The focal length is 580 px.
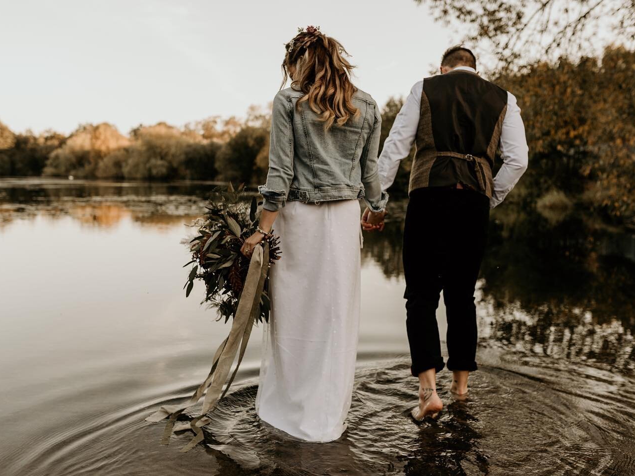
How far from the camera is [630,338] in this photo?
5.43 m

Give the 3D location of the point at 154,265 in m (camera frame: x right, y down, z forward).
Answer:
(-2.62, 0.43, 9.38)

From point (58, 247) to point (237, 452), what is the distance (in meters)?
9.18

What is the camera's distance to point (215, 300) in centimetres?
357

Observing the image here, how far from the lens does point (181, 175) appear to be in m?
57.8

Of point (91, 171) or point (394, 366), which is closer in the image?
point (394, 366)

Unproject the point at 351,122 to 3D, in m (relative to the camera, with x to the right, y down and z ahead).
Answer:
(0.19, -0.65, 3.27)

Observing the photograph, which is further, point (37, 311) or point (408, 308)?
point (37, 311)

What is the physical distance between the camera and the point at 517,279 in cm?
859

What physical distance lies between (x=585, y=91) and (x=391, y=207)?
1316cm

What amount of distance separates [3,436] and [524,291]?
6.34 m

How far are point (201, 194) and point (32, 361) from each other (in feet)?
83.0

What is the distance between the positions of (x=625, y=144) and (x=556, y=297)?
5617 millimetres

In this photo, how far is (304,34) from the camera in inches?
124

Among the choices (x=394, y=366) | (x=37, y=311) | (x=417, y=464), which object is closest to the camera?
(x=417, y=464)

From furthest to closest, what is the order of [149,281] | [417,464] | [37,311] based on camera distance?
1. [149,281]
2. [37,311]
3. [417,464]

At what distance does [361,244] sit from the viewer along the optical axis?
11.6 feet

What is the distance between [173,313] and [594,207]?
774 inches

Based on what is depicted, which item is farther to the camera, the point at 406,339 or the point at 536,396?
the point at 406,339

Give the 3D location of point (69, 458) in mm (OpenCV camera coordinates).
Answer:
(-1250, 1113, 2950)

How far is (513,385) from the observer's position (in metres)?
4.04

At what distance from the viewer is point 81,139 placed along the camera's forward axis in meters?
67.7

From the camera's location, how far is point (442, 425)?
11.1 feet
